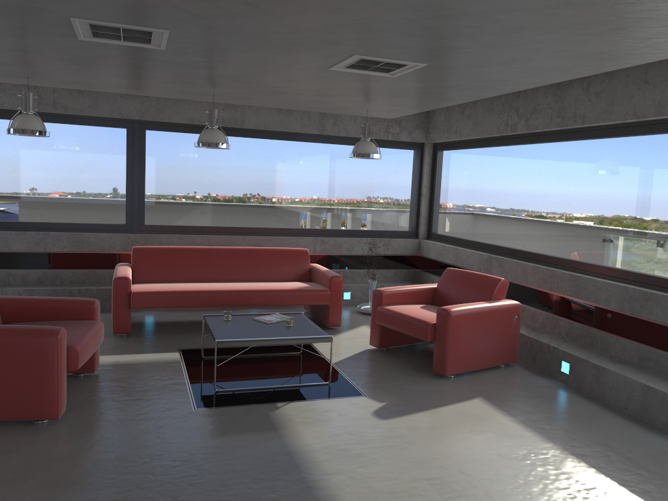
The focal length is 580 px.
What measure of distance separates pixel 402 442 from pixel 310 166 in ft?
17.2

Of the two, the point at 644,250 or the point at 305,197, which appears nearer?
the point at 644,250

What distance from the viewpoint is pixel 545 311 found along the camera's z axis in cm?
628

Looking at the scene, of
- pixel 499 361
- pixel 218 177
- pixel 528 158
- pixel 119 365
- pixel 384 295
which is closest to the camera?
pixel 119 365

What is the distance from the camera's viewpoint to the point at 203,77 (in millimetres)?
5206

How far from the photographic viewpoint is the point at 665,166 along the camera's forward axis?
5.11 metres

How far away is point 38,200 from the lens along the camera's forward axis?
737 centimetres

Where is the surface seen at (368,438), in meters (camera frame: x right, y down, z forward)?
(0.24, 1.31, 4.04)

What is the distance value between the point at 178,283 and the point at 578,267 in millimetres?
4450

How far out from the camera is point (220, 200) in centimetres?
812

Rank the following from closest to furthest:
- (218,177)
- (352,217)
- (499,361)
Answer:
(499,361), (218,177), (352,217)

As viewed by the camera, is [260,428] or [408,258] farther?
[408,258]

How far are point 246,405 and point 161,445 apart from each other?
871mm

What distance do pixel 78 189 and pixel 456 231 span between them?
519cm

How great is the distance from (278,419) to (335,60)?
2663 millimetres

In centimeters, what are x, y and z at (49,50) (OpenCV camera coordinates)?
(-214, -150, 435)

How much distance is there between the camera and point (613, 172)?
566 cm

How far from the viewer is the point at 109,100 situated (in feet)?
24.2

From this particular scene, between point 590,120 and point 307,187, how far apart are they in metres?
4.06

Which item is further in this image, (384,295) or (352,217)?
(352,217)

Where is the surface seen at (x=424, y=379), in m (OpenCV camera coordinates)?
(0.83, 1.19, 5.34)

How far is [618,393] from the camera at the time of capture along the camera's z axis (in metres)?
4.85

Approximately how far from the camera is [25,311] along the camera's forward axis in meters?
4.80
